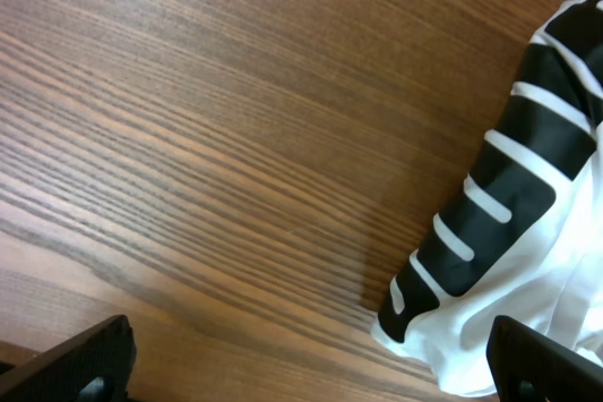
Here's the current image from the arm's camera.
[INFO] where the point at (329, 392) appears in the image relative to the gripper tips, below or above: below
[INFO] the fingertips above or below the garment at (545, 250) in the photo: below
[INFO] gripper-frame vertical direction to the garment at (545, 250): down
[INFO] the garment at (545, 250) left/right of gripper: right
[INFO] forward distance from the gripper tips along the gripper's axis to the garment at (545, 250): 9.1 cm
